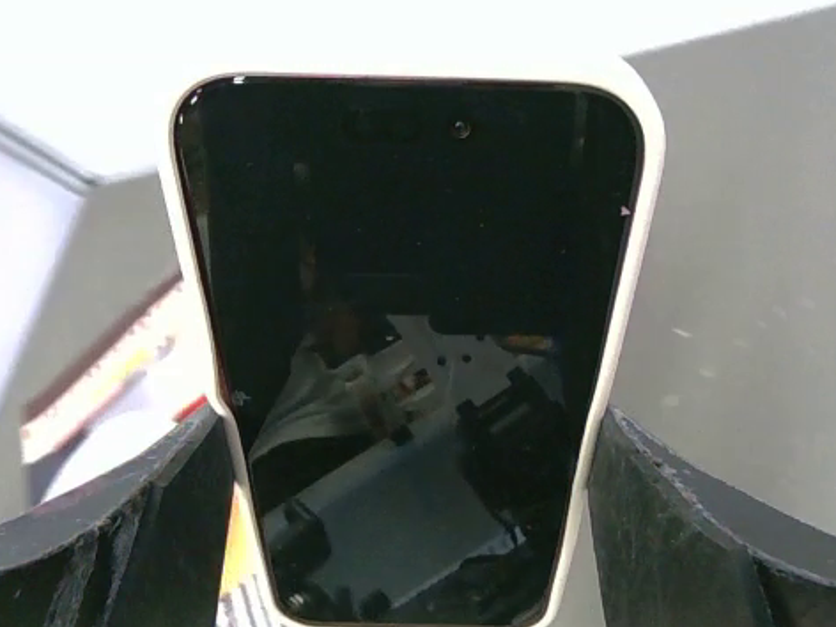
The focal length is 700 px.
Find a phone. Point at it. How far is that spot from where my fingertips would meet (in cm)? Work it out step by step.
Where the fingertips would meet: at (420, 419), depth ≈ 14.9 cm
Phone: at (411, 239), depth ≈ 11.0 cm
Forward = object depth − fingertip depth = 11.0 − 14.9 = -3.9 cm
Right of the fingertips ≈ 0.0 cm
Down from the fingertips ≈ -3.4 cm
Distance = √(forward² + right² + down²) = √((-3.9)² + 0.0² + (-3.4)²) = 5.2 cm
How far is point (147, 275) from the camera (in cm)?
75.2
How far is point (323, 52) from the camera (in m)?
0.095
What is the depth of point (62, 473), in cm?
68.0
